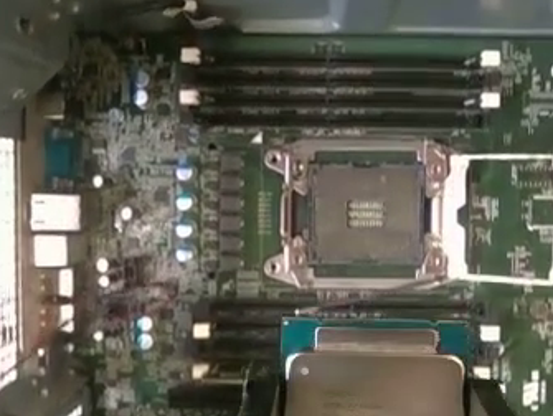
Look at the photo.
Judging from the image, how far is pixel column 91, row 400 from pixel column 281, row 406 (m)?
Going straight from pixel column 91, row 400 to pixel column 281, row 406 covers 0.23m.

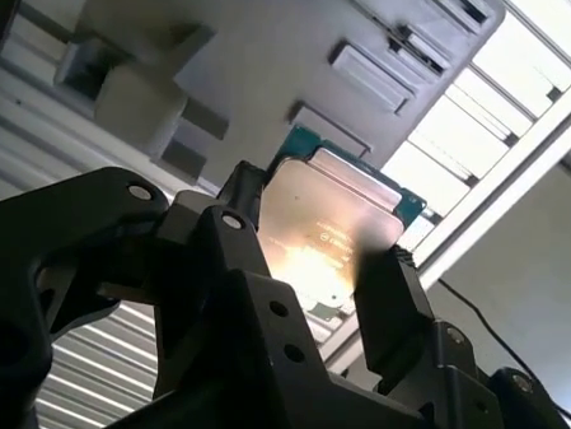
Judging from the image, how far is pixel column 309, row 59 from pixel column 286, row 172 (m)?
Going straight from pixel column 309, row 59 to pixel column 286, row 172 covers 0.21m.

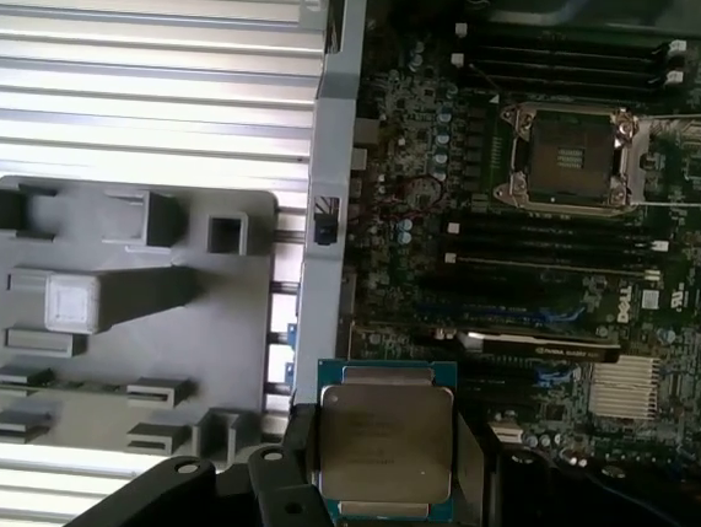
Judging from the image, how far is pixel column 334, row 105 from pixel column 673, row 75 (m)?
Going straight from pixel column 334, row 105 to pixel column 673, row 75 covers 0.27m.

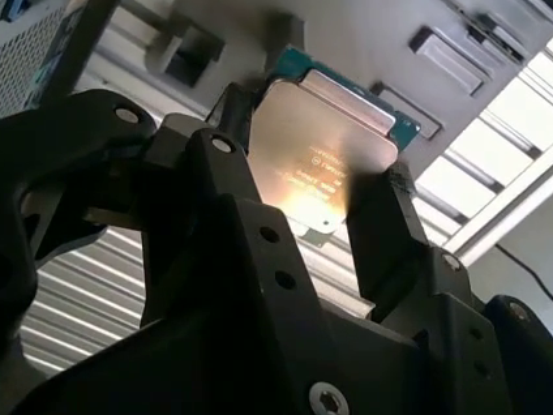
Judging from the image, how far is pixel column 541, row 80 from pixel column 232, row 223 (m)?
Going straight from pixel column 541, row 80 to pixel column 232, row 223 covers 0.35m.

